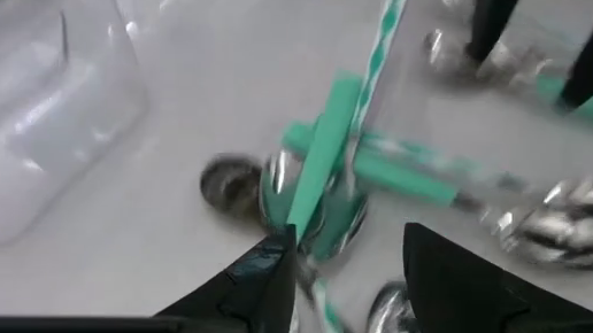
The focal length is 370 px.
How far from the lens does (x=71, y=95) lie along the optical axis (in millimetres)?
214

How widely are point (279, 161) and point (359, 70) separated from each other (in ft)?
0.357

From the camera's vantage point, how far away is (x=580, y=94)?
0.158m

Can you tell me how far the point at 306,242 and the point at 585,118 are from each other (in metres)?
0.218

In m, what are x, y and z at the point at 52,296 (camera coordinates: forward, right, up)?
(0.200, -0.131, -0.070)

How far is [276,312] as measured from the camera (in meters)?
0.076

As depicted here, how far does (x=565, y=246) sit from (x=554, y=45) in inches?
7.66

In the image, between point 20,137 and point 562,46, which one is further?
point 562,46

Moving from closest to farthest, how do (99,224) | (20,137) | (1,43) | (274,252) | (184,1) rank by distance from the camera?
(274,252) < (1,43) < (20,137) < (99,224) < (184,1)

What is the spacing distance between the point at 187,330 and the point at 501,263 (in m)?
0.208

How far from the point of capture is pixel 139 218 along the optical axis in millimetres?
225

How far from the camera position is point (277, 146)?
0.251 m

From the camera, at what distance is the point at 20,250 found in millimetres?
216

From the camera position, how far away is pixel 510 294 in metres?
0.062

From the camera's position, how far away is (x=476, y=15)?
0.158 m

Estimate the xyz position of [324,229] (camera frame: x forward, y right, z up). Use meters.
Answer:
(0.205, 0.016, -0.035)

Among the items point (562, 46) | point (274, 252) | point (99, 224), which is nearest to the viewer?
point (274, 252)

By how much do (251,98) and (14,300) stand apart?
0.609ft

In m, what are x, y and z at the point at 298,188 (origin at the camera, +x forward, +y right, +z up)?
(0.211, 0.001, -0.013)

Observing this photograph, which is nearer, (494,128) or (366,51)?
(494,128)

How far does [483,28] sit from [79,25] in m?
0.197

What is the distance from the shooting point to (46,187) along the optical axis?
23.2 centimetres

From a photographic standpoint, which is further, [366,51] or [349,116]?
[366,51]
